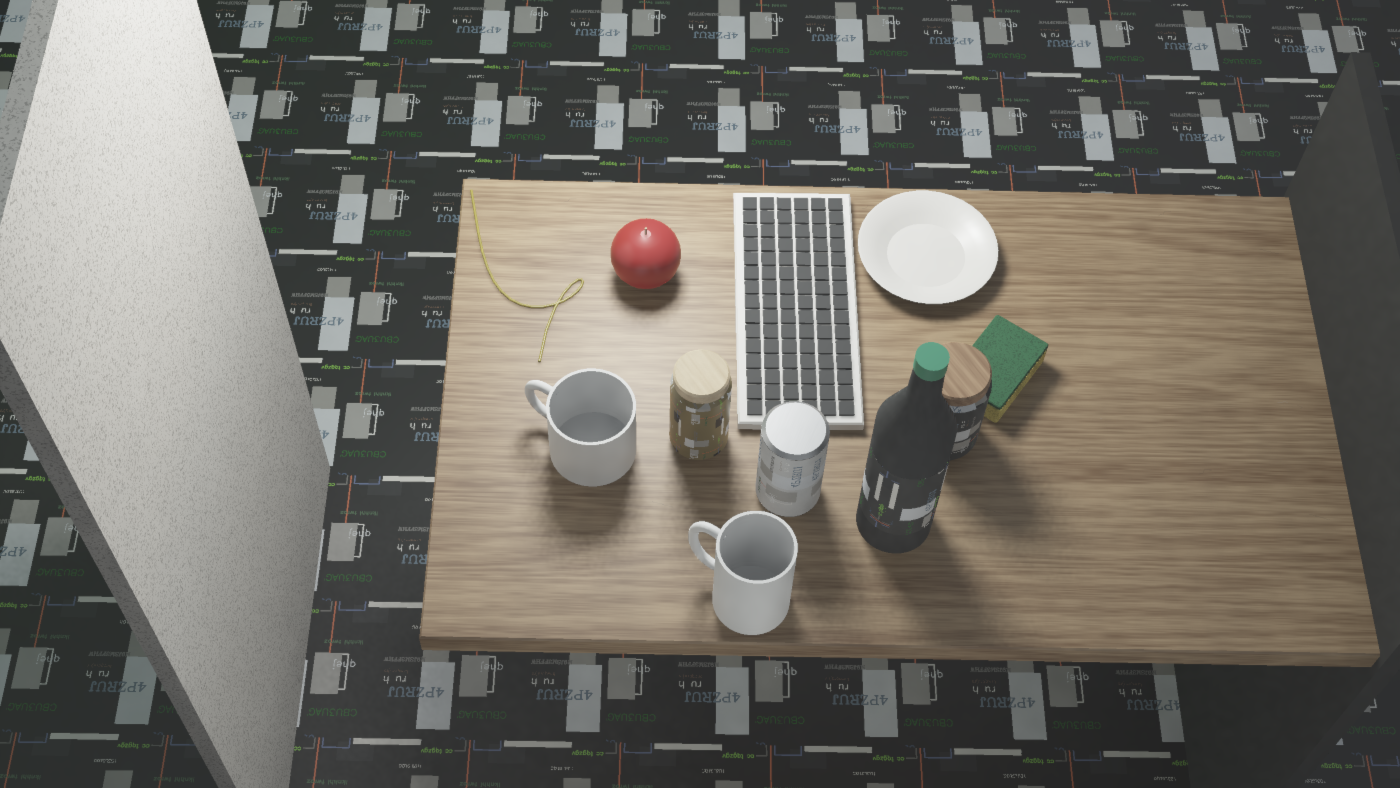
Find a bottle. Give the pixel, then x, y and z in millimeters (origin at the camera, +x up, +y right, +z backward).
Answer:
[908, 458], at (-59, 190, -1707)

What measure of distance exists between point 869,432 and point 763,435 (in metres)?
0.184

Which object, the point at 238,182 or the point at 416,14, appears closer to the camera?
the point at 238,182

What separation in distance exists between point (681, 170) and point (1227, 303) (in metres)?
1.155

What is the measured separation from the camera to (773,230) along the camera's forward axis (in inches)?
80.80

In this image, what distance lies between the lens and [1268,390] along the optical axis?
1978mm

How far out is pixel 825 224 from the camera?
2.062 meters

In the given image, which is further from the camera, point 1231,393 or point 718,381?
point 1231,393

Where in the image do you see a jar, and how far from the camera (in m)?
(700,404), 1.824 m

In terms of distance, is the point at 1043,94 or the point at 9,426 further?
the point at 1043,94

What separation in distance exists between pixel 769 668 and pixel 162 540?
0.986 meters

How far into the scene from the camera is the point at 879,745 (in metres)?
2.480

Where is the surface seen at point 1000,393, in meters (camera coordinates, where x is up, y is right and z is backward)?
(0.001, 0.310, -1.929)

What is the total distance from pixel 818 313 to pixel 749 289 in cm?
7.9

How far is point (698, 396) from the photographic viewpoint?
71.30 inches

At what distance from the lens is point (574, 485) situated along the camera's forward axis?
1.896 meters

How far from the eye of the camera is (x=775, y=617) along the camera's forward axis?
1.796 metres

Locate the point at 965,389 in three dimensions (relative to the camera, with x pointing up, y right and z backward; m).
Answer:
(0.004, 0.259, -1.827)

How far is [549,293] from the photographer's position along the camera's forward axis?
2021 mm
